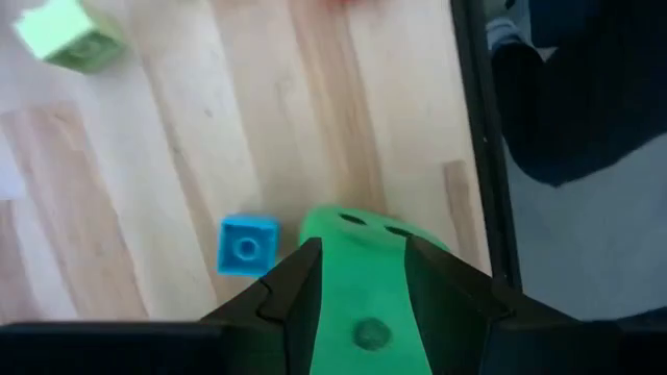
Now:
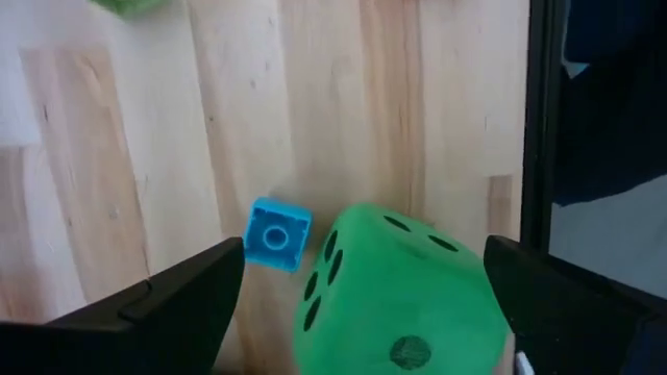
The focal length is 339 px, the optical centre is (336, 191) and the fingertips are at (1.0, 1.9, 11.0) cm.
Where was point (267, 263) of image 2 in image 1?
[243, 273]
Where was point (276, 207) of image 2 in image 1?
[243, 221]
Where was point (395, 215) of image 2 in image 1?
[353, 211]
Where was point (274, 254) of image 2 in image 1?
[248, 264]
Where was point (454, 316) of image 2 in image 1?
[405, 294]
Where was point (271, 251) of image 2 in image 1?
[245, 262]
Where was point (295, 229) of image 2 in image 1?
[263, 238]
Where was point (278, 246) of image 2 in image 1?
[251, 256]
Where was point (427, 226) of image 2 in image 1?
[387, 217]
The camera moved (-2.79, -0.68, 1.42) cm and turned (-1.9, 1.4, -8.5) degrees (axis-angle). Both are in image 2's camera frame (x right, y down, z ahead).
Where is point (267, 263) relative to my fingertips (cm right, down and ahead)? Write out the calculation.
In image 1: (243, 273)
Lens distortion: small
Corrected for the turn = (243, 273) rotated by (1.9, -1.4, 8.5) degrees = (224, 247)
Parallax in x = 224 − 267 = -43 px
Pixels from centre = 224 − 336 = -112 px
Depth = (focal length × move right − pixels from centre × move ahead) ÷ parallax = (339 × (-2.79) − (-112) × 1.42) ÷ (-43) = (-945.81 − (-159.04)) ÷ (-43) = -786.77 ÷ (-43) = 18.3 cm
Right of the camera = (x − centre x) × depth ÷ focal length = (267 − 336) × 18.3 ÷ 339 = -3.7 cm
Down from the camera = (y − centre y) × depth ÷ focal length = (263 − 191) × 18.3 ÷ 339 = 3.9 cm
From the fingertips = (right, down, depth) − fingertips = (-3.7, 3.9, 18.3) − (1.0, 1.9, 11.0) = (-4.7, 2.0, 7.3) cm
Would closing now pinch that exact spot? no
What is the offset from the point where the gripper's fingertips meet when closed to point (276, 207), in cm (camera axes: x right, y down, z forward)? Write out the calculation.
In image 1: (243, 221)
Lens distortion: small
Corrected for the turn = (243, 221) rotated by (1.9, -1.4, 8.5) degrees = (232, 195)
Parallax in x = 232 − 276 = -44 px
Pixels from centre = 232 − 336 = -104 px
Depth = (focal length × move right − pixels from centre × move ahead) ÷ parallax = (339 × (-2.79) − (-104) × 1.42) ÷ (-44) = (-945.81 − (-147.68)) ÷ (-44) = -798.13 ÷ (-44) = 18.1 cm
Right of the camera = (x − centre x) × depth ÷ focal length = (276 − 336) × 18.1 ÷ 339 = -3.2 cm
Down from the camera = (y − centre y) × depth ÷ focal length = (207 − 191) × 18.1 ÷ 339 = 0.9 cm
From the fingertips = (right, down, depth) − fingertips = (-3.2, 0.9, 18.1) − (1.0, 1.9, 11.0) = (-4.2, -1.0, 7.1) cm
Would closing now pinch that exact spot? no
